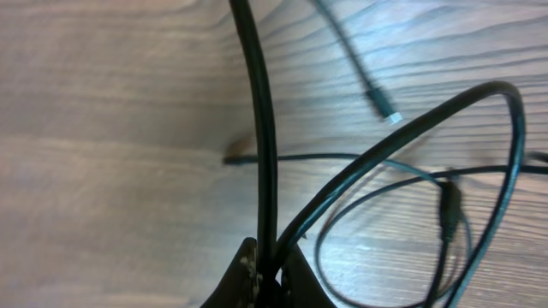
What's the z-distance of the spot at (165, 283) from the camera? Measure in cm. Digits only. -> 28.2
What's the z-distance of the spot at (97, 141) from the camera? Measure in cm. Digits only. -> 24.2
What's the z-distance of the spot at (478, 285) from the camera? Measure in cm. Digits only. -> 25.6
What's the z-distance of the spot at (335, 243) from the camera? Measure in cm. Digits only. -> 25.4
